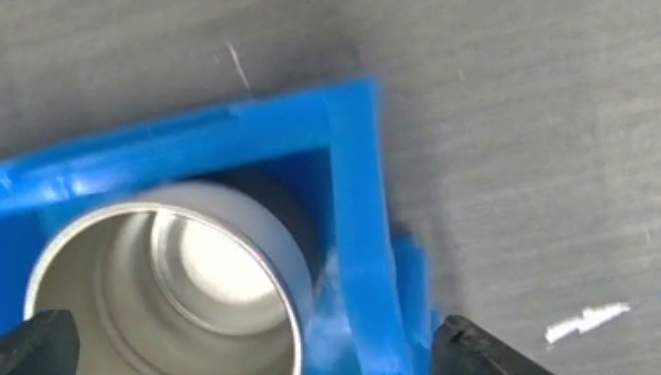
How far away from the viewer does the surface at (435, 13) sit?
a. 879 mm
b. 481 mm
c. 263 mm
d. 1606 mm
c

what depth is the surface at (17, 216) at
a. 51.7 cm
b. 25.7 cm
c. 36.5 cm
b

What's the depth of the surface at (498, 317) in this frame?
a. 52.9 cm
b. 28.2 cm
b

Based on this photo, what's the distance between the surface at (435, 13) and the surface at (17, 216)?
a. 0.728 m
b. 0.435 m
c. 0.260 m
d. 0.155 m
d

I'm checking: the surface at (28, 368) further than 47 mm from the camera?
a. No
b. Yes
b

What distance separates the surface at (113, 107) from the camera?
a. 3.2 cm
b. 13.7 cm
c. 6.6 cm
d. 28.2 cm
d

